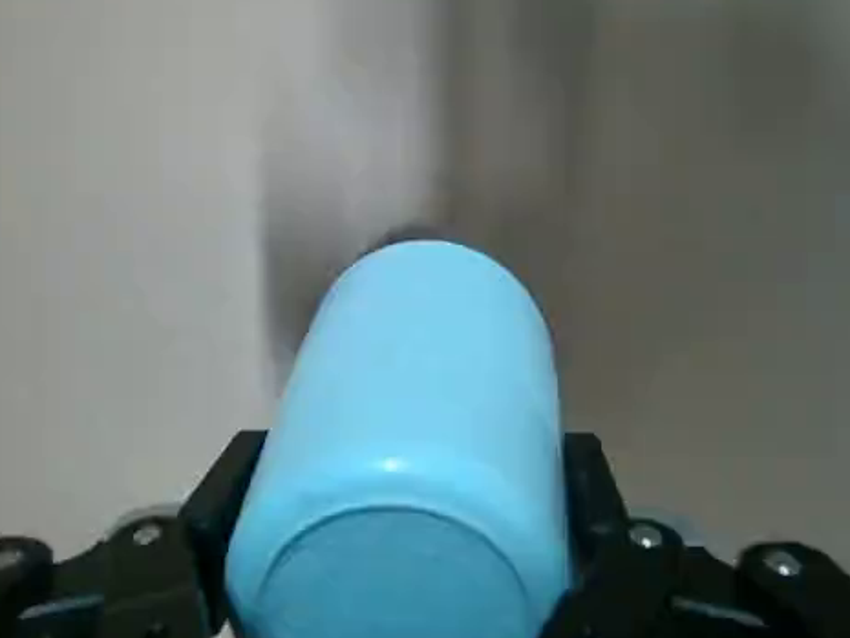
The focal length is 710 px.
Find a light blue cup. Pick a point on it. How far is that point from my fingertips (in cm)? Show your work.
Where the fingertips would meet: pixel (420, 463), depth ≈ 15.6 cm
Light blue cup: pixel (401, 534), depth ≈ 10.6 cm
Ahead = object depth − fingertip depth = 10.6 − 15.6 = -5.0 cm
Right of the fingertips ≈ 0.0 cm
Down from the fingertips ≈ -0.5 cm
Total distance = √(ahead² + right² + down²) = √((-5.0)² + 0.0² + (-0.5)²) = 5.0 cm
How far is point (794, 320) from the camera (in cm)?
20.1
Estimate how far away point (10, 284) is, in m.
0.209
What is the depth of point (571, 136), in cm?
19.5
